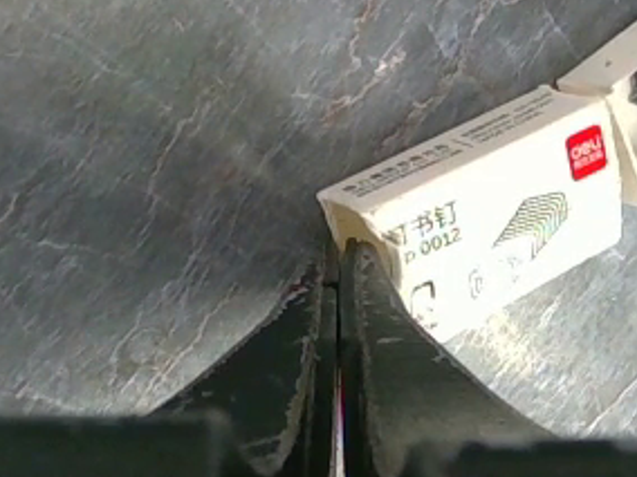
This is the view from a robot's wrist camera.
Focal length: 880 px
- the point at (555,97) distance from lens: 6.2 in
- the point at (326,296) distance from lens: 4.8 in
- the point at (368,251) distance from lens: 5.5 in
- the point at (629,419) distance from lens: 8.9 in
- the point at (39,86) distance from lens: 4.6 in
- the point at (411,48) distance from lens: 5.7 in
